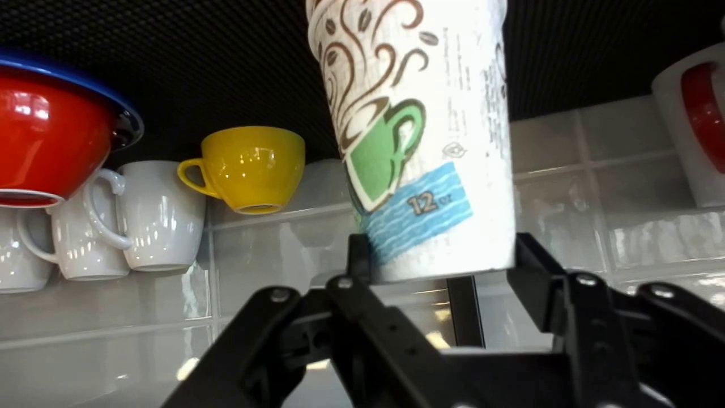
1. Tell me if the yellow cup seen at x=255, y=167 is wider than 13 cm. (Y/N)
N
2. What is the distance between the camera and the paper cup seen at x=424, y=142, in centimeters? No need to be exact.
approximately 14 cm
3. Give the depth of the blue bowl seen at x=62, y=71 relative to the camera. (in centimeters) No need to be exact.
approximately 20 cm
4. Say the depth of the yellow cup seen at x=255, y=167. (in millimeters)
approximately 350 mm
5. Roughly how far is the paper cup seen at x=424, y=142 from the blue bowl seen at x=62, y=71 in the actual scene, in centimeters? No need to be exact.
approximately 19 cm
